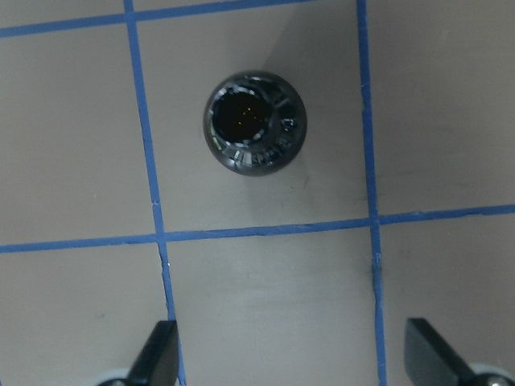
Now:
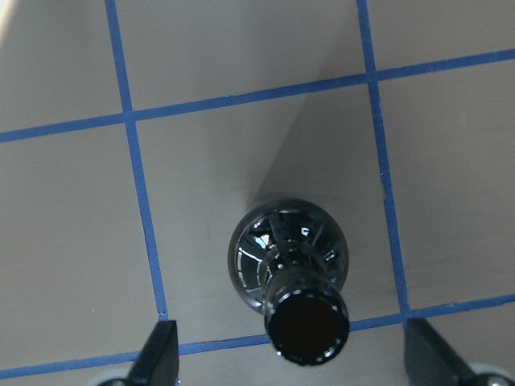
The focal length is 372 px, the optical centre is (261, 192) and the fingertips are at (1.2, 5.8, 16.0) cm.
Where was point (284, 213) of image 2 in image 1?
[255, 80]
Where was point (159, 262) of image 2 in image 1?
[154, 156]
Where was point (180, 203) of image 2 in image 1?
[175, 102]
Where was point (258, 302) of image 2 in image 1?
[232, 160]
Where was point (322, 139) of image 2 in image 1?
[309, 48]
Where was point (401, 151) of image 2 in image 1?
[383, 65]
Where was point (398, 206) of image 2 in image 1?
[375, 118]
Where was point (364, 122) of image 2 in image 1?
[350, 34]
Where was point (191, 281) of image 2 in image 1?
[183, 176]
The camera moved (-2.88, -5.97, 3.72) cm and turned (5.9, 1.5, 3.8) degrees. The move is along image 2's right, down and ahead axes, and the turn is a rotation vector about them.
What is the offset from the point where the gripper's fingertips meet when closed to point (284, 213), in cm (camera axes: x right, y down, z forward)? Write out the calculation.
Match in image 1: (255, 80)
Lens distortion: small
With the camera's turn undone = (255, 80) rotated by (-5.9, -1.5, -3.8) degrees = (240, 121)
Disparity in y = 121 - 213 = -92 px
Pixels from centre = 121 - 192 = -71 px
Depth = (focal length * move down - pixels from centre * move ahead) / disparity = (372 * (-5.97) - (-71) * 3.72) / (-92) = (-2220.84 - (-264.12)) / (-92) = -1956.72 / (-92) = 21.3 cm
Right of the camera = (x - centre x) * depth / focal length = (284 - 261) * 21.3 / 372 = 1.3 cm
Down from the camera = (y - centre y) * depth / focal length = (213 - 192) * 21.3 / 372 = 1.2 cm
Offset = (right, down, depth) - fingertips = (1.3, 1.2, 21.3) - (1.2, 5.8, 16.0) = (0.1, -4.6, 5.3) cm
Between the fingers? no
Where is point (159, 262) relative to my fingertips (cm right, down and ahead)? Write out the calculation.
Match in image 1: (154, 156)
Lens distortion: small
With the camera's turn undone = (154, 156) rotated by (-5.9, -1.5, -3.8) degrees = (143, 202)
Disparity in y = 202 - 262 = -60 px
Pixels from centre = 202 - 192 = 10 px
Depth = (focal length * move down - pixels from centre * move ahead) / disparity = (372 * (-5.97) - 10 * 3.72) / (-60) = (-2220.84 - 37.2) / (-60) = -2258.04 / (-60) = 37.6 cm
Right of the camera = (x - centre x) * depth / focal length = (159 - 261) * 37.6 / 372 = -10.3 cm
Down from the camera = (y - centre y) * depth / focal length = (262 - 192) * 37.6 / 372 = 7.1 cm
Offset = (right, down, depth) - fingertips = (-10.3, 7.1, 37.6) - (1.2, 5.8, 16.0) = (-11.5, 1.3, 21.6) cm
Between the fingers? no
